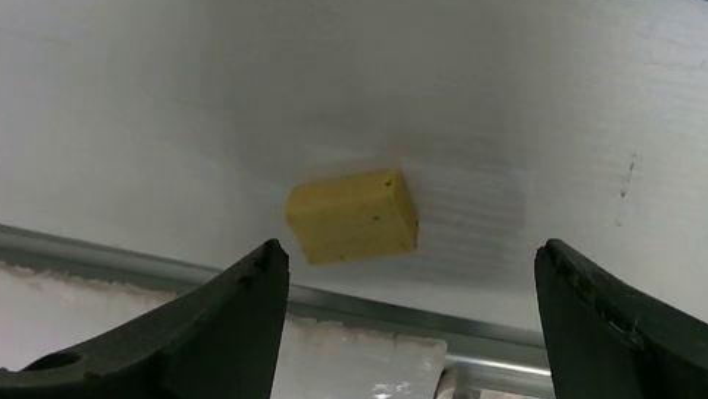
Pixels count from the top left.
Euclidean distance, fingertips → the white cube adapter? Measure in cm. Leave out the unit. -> no white cube adapter in this image
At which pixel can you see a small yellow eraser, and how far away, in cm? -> <352, 215>, 16 cm
